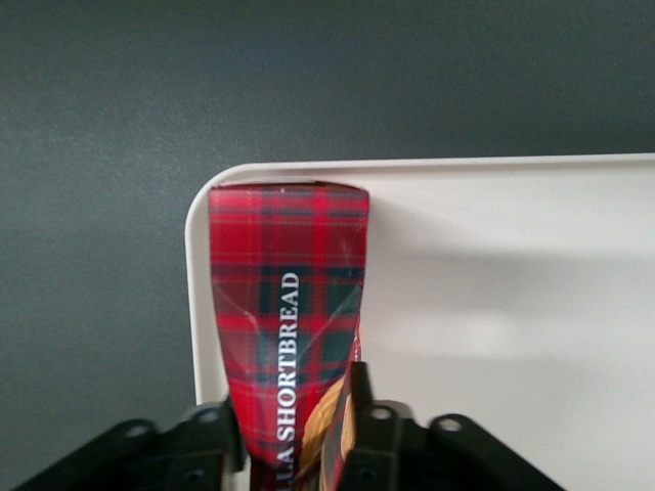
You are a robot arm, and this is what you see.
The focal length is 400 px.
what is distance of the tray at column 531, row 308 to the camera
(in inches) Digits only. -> 8.1
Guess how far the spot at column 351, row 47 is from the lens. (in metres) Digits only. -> 0.195
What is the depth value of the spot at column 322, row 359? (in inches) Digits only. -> 4.1
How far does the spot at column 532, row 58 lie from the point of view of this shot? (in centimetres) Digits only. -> 19.6
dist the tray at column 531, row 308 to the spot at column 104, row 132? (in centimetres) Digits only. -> 23.6
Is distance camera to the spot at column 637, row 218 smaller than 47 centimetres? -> yes
